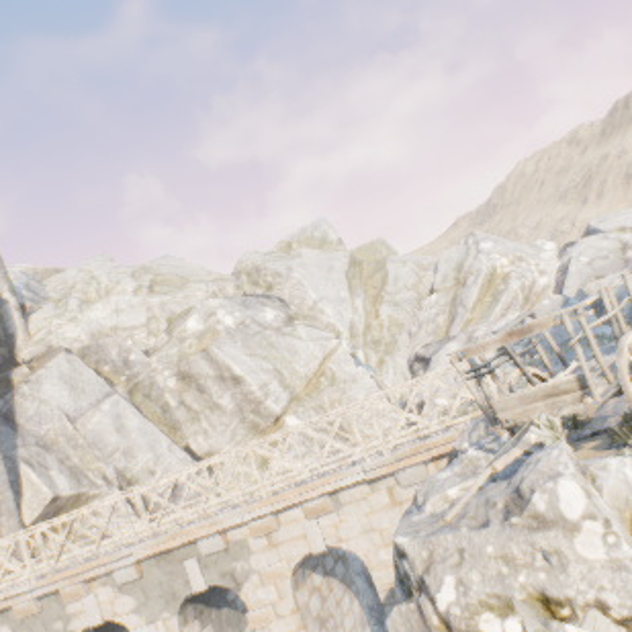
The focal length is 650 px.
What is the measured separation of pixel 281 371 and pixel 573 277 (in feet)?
51.4

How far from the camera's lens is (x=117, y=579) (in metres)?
15.8

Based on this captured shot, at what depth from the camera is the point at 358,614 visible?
17688 mm

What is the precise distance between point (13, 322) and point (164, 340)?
7.40 metres

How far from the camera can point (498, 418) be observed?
7.68 meters

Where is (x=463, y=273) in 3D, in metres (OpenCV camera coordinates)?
(8.04, -2.39, 35.56)

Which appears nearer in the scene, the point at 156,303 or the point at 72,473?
the point at 72,473

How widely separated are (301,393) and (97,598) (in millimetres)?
17794

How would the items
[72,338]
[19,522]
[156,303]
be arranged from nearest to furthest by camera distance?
[19,522] < [72,338] < [156,303]

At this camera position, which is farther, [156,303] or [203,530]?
[156,303]

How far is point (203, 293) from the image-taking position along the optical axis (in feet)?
124

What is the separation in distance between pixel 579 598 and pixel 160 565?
43.0 ft

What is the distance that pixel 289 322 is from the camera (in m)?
35.8

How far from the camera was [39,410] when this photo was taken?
29344mm

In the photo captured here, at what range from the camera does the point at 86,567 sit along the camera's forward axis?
52.4ft

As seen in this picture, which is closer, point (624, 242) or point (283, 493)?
point (283, 493)

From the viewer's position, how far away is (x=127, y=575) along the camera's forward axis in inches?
620

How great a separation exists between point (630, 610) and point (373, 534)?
1046 cm

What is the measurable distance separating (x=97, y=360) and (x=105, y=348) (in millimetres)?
942

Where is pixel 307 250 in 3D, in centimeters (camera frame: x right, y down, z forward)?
(-50, -402, 3952)

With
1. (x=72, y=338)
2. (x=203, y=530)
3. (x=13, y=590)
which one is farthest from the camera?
(x=72, y=338)

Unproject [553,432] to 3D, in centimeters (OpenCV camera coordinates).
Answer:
(213, 104, 590)

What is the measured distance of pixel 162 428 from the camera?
105 feet
